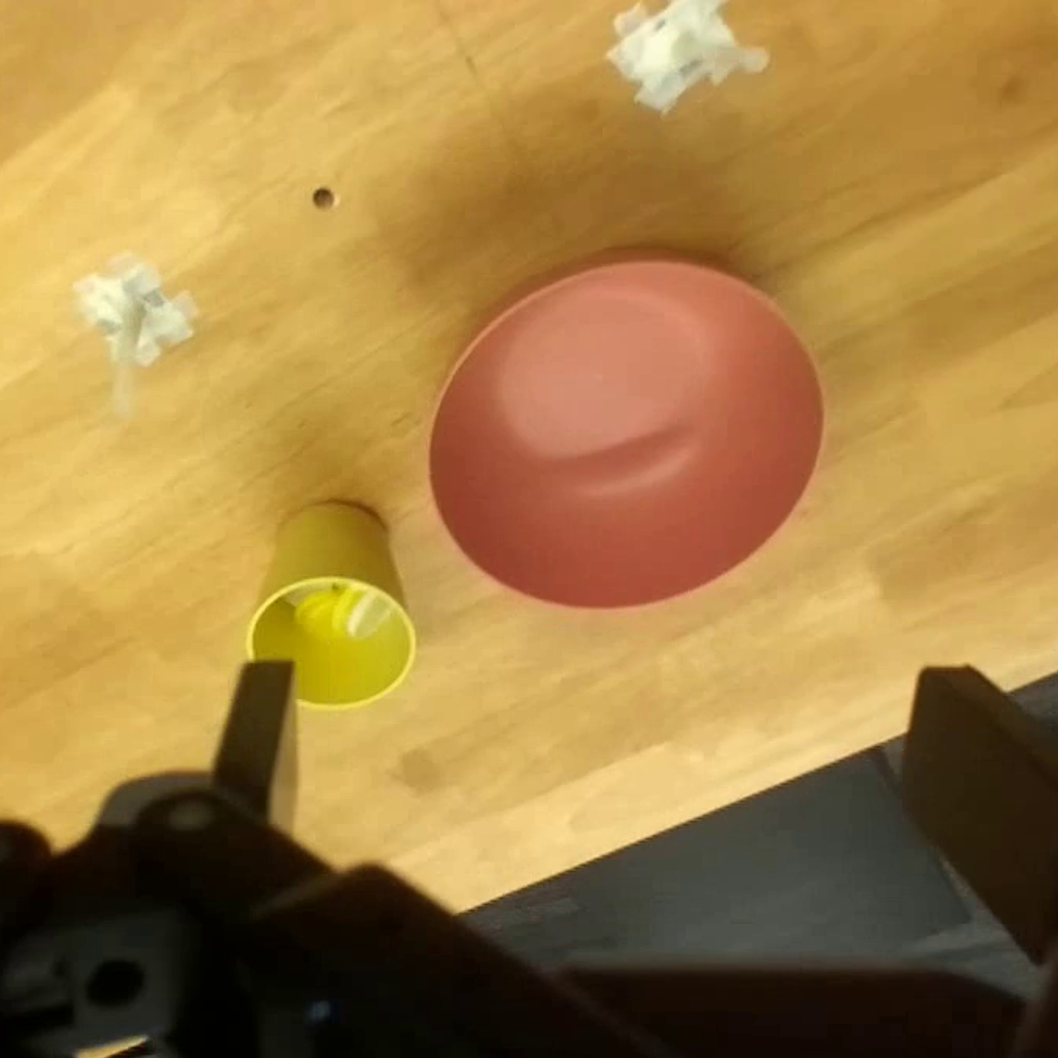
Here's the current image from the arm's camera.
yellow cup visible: yes
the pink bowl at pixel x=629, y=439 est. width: 16.8 centimeters
